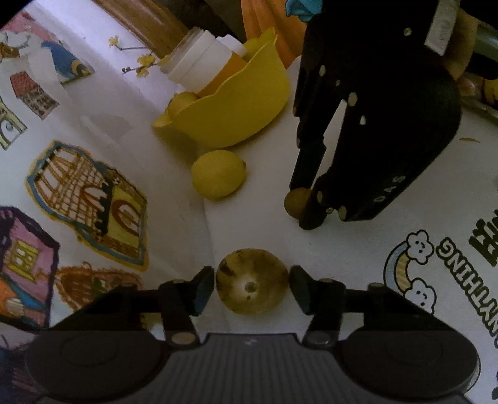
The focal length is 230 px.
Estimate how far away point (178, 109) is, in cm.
27.8
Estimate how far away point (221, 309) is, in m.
0.183
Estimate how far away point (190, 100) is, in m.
0.274
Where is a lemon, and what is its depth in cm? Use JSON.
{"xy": [218, 171], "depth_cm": 23.9}
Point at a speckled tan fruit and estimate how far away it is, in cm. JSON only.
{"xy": [296, 199], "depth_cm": 17.6}
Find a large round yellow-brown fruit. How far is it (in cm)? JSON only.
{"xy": [251, 277], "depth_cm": 13.6}
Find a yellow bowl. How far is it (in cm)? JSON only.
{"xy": [249, 98], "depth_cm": 23.9}
